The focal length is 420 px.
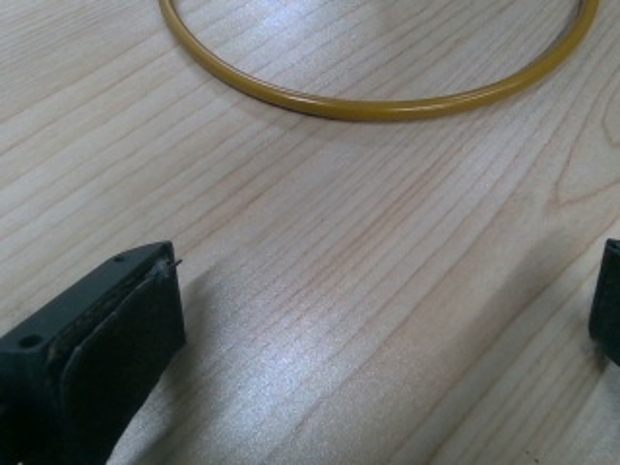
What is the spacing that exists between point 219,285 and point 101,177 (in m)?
0.05

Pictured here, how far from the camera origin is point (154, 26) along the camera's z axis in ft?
0.49

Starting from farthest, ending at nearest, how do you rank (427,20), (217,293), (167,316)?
(427,20) > (217,293) > (167,316)

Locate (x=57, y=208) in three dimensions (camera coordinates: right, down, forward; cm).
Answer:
(-6.8, -0.7, 11.9)

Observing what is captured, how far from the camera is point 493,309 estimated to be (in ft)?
0.32

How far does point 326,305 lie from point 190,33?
0.10 metres

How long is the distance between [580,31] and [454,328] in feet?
0.35

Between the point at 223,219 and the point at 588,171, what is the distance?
100mm

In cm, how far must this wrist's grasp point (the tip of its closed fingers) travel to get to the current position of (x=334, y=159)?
3.1

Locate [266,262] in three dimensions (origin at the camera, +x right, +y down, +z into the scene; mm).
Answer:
(-11, 7, 106)

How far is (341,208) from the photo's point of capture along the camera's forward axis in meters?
0.11

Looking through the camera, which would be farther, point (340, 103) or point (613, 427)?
point (340, 103)

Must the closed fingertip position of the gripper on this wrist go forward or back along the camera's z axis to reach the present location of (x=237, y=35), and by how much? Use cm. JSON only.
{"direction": "forward", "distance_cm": 3.2}

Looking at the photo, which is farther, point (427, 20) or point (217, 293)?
point (427, 20)

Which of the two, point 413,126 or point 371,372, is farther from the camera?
point 413,126

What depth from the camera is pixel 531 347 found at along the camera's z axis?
0.300ft

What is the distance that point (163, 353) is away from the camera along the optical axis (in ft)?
0.27

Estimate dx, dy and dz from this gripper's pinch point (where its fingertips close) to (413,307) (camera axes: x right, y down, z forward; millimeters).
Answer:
(6, 10, -14)

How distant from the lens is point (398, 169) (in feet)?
0.38

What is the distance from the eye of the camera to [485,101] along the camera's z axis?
0.395 ft

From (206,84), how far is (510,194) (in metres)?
0.10

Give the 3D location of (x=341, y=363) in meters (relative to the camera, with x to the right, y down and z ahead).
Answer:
(0.007, 0.029, 0.094)

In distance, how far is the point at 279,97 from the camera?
126 mm

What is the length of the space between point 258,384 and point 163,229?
0.05 meters

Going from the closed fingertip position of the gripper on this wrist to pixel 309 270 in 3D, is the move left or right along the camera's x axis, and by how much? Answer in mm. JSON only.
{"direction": "left", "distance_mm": 18}

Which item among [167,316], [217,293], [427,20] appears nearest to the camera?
[167,316]

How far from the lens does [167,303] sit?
8.1cm
